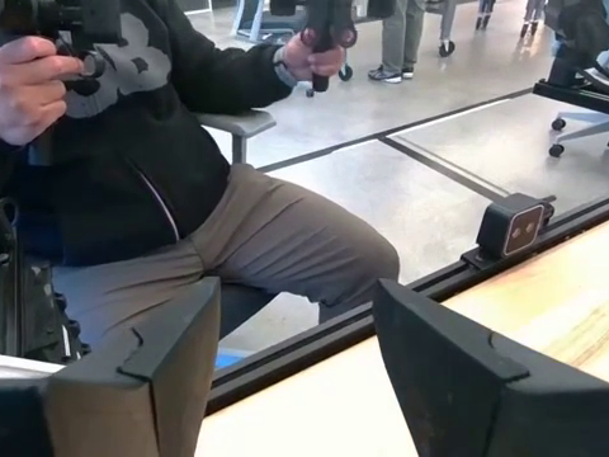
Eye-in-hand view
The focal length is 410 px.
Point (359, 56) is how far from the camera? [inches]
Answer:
Approx. 148.3 in
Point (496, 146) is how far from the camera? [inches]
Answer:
Approx. 94.4 in
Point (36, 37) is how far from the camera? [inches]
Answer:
Approx. 11.7 in
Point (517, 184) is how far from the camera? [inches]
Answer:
Approx. 81.2 in
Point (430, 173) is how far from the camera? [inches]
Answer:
Approx. 84.9 in
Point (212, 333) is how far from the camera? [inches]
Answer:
Approx. 3.6 in
